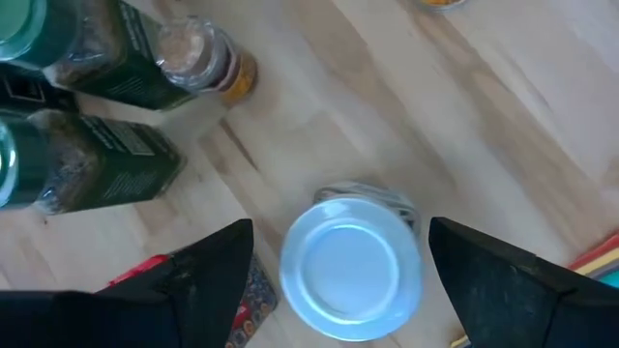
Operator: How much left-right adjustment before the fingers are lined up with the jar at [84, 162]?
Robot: left by 0.122m
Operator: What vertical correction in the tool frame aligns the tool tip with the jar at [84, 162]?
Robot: up by 0.010m
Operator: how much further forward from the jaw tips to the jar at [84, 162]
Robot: about 0.049m
